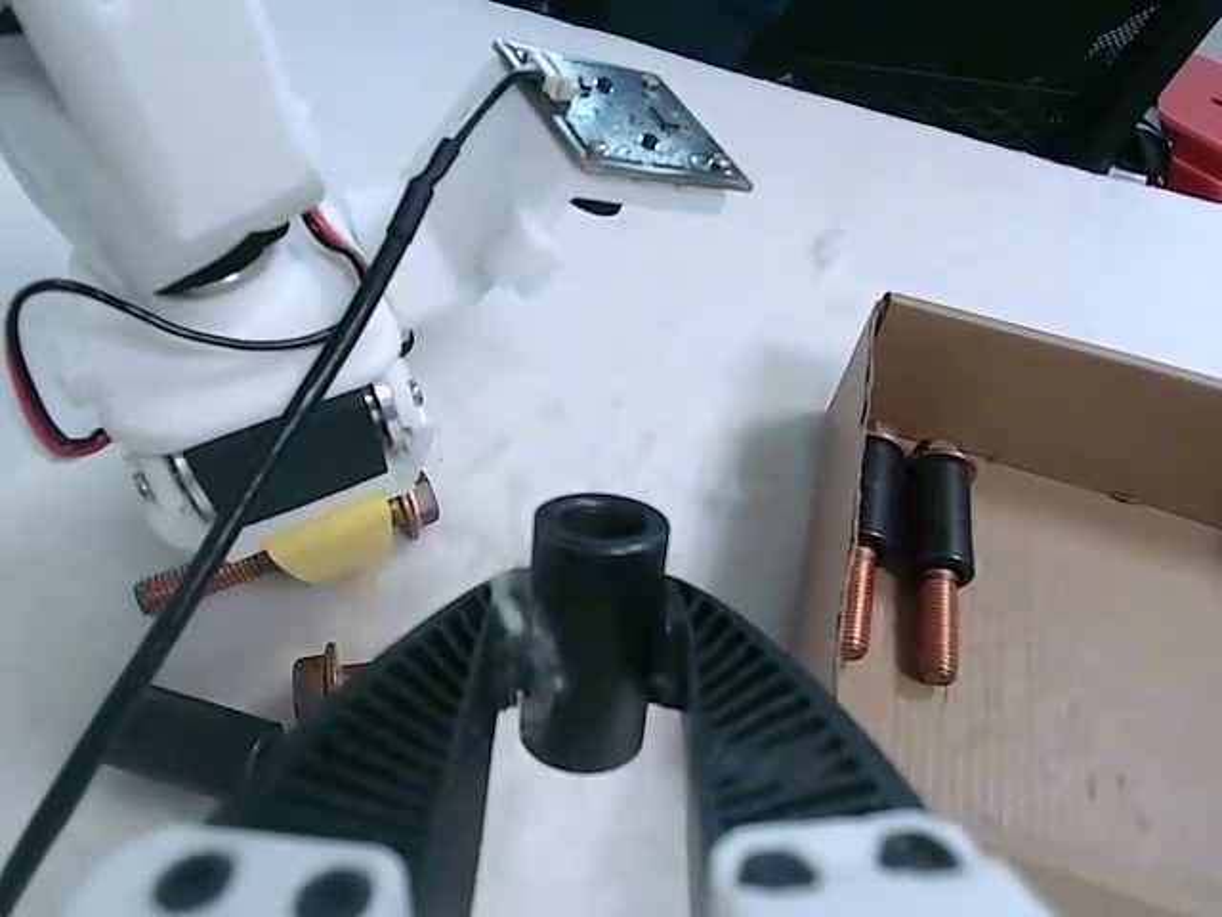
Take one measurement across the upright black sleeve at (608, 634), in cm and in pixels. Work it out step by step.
True span: about 1.7 cm
Opposite edges: (548, 630), (662, 638)
Span in the image = sqrt((662 - 548)^2 + (638 - 630)^2) = 114 px
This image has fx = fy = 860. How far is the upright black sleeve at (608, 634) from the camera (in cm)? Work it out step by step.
Distance from the camera = focal length * true span / span in the image = 860 * 1.7 / 114 = 12.8 cm
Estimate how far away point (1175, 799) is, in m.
0.220
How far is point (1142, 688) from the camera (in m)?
0.239
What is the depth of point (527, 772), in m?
0.206
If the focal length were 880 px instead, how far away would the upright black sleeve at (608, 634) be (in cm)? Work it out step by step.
Distance from the camera = focal length * true span / span in the image = 880 * 1.7 / 114 = 13.1 cm
